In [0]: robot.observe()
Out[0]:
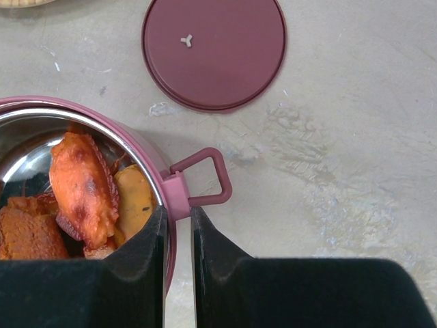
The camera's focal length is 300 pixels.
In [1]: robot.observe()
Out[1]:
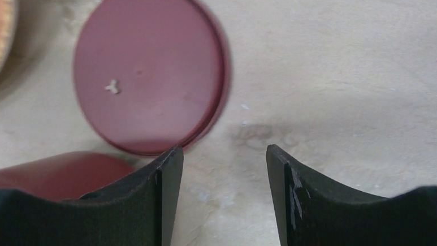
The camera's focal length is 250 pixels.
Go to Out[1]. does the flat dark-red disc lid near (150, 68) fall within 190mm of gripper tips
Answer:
Yes.
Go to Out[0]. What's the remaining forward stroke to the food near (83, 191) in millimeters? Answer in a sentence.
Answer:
Along where the gripper points, the separation between its tips and the food near (83, 191) is 32mm.
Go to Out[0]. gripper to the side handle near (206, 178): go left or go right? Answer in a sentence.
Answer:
With respect to the fingers, the side handle near (206, 178) is located on the right.
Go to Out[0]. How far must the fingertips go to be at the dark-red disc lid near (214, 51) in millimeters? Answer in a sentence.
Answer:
The distance from the fingertips to the dark-red disc lid near (214, 51) is 223mm.
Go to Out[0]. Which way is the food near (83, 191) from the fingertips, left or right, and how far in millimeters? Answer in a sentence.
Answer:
With respect to the gripper tips, the lateral displacement of the food near (83, 191) is 54mm to the left.
